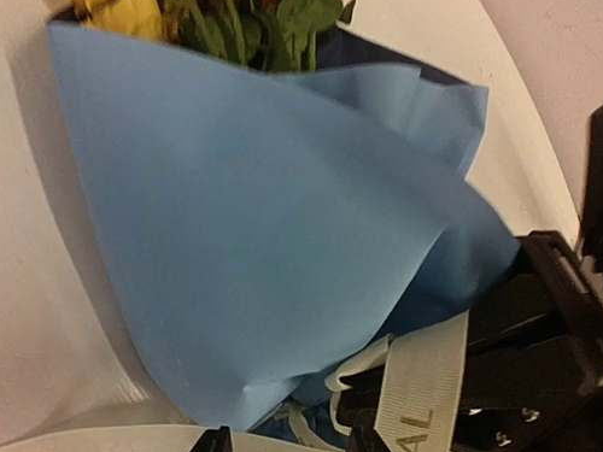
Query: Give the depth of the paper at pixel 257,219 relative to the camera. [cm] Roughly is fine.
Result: 12 cm
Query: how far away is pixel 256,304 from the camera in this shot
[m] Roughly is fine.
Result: 0.13 m
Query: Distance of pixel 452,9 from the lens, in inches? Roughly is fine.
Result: 18 in
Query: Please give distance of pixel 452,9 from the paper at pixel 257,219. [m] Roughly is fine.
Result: 0.50 m
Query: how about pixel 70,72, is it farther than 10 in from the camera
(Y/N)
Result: N
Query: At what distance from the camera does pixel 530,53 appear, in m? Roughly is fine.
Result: 0.55 m
